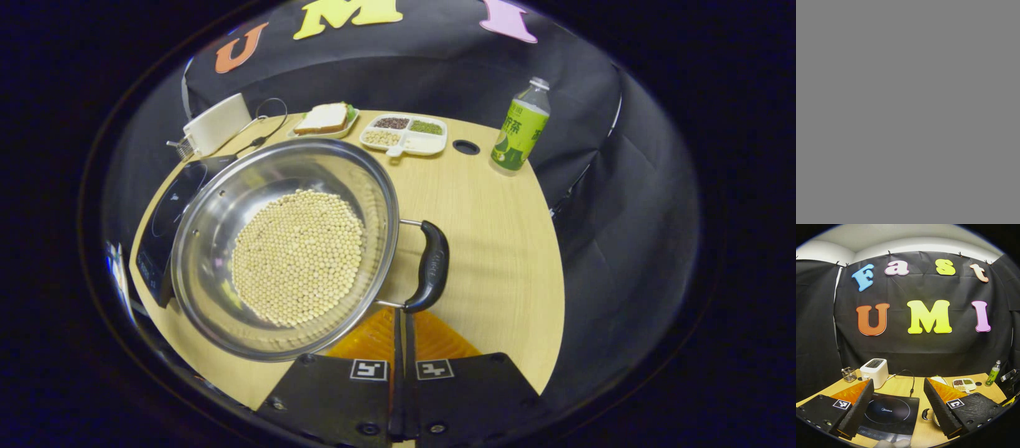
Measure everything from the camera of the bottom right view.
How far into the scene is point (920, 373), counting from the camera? roughly 74.6 cm
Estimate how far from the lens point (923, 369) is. roughly 74.1 cm
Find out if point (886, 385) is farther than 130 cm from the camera no
